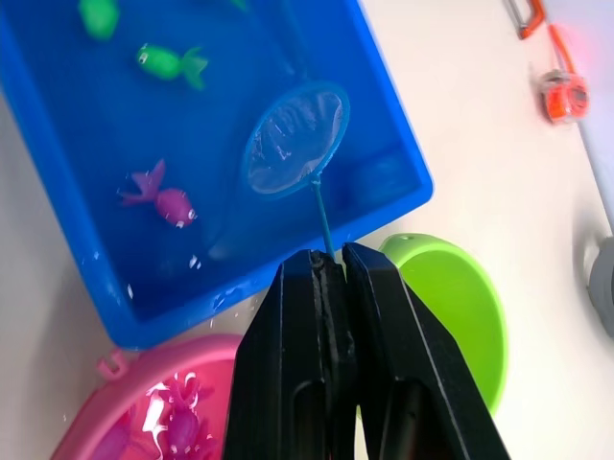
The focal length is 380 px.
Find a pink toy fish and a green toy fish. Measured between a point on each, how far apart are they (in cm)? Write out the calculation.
Pink toy fish: at (171, 201), depth ≈ 21.4 cm
Green toy fish: at (158, 61), depth ≈ 22.3 cm
Gap in the image plane ≈ 8.5 cm
Depth gap = 22.3 − 21.4 = 0.9 cm
Total distance = √(gap in the image plane² + depth gap²) = √(8.5² + 0.9²) = 8.5 cm
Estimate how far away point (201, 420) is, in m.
0.197
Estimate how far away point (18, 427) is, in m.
0.180
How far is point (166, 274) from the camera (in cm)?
21.0
